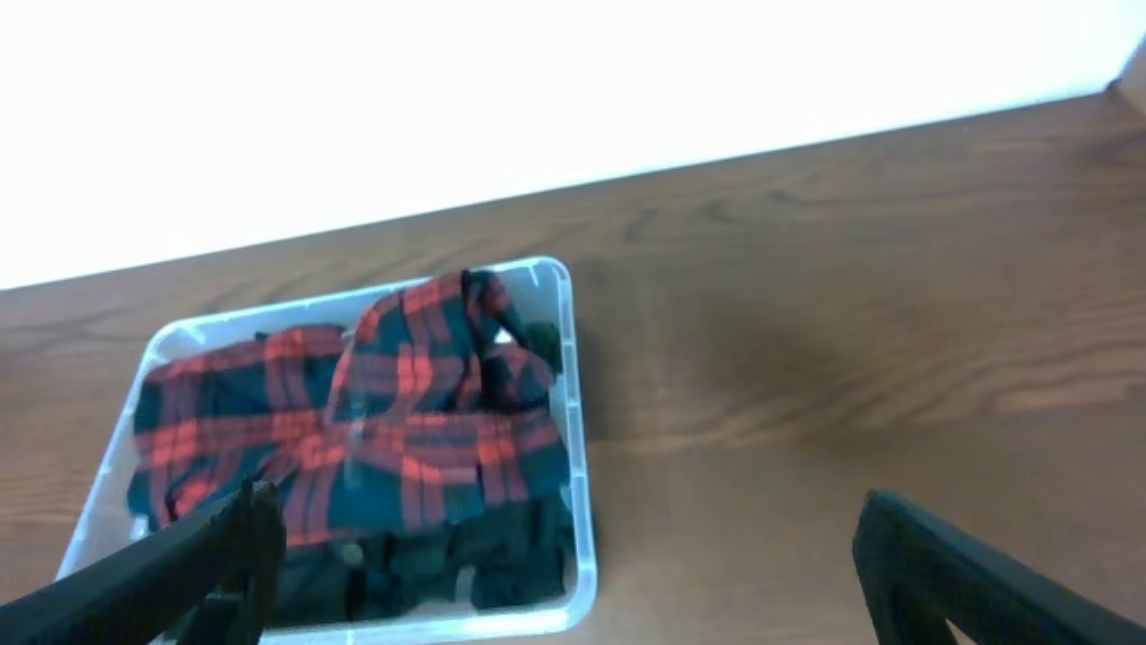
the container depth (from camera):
49.1 cm
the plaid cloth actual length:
30.3 cm
